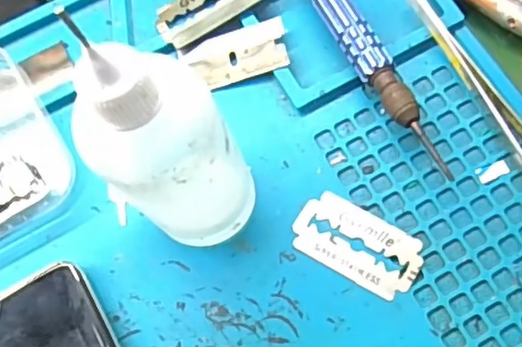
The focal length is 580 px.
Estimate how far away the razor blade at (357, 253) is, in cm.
18.9
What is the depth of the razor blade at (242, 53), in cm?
21.0
